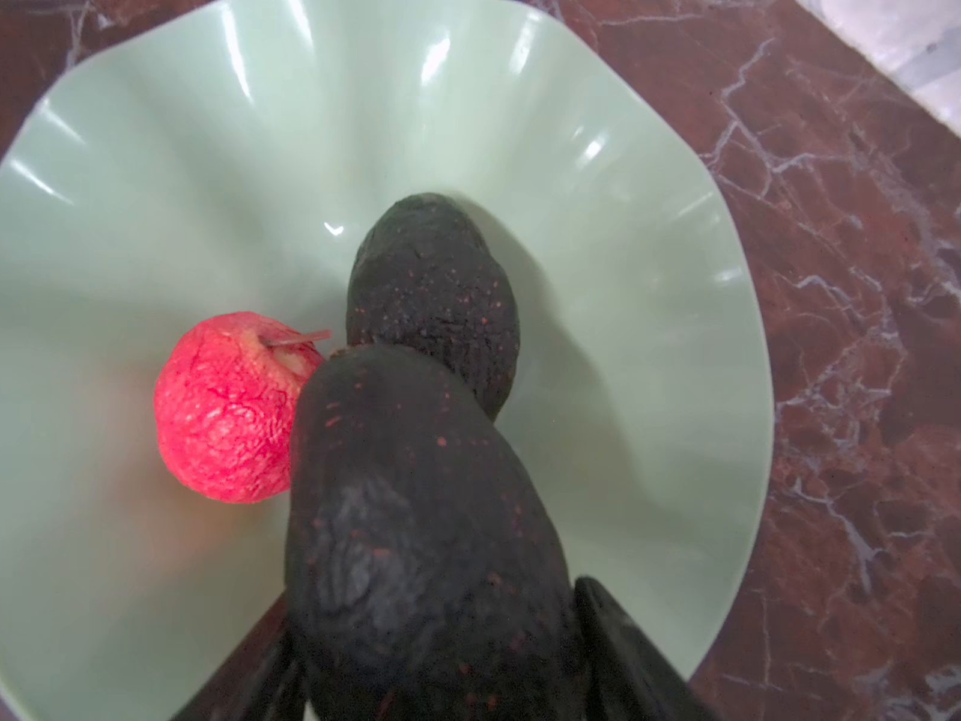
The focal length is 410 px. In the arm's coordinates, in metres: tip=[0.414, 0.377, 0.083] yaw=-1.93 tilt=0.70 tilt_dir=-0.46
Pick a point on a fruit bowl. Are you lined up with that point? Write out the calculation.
Fruit bowl: pixel (203, 169)
Going straight down, the gripper lands at: (435, 593)
Offset right in the image: about -0.077 m
Offset up in the image: about 0.119 m
Image right, in the arm's axes = (cos(yaw), sin(yaw)) = (cos(-1.93), sin(-1.93)) = (-0.352, -0.936)
Image up, in the arm's axes = (-sin(yaw), cos(yaw)) = (0.936, -0.352)
Move = offset right * image right + offset up * image up = -0.077 * (-0.352, -0.936) + 0.119 * (0.936, -0.352) = (0.138, 0.030) m
Goal = tip + move = (0.414, 0.377) + (0.138, 0.030) = (0.552, 0.407) m
Length of the move = sqrt(0.138^2 + 0.030^2) = 0.141 m
Lined up (within 0.02 m)? 0.141 >= 0.02, so no
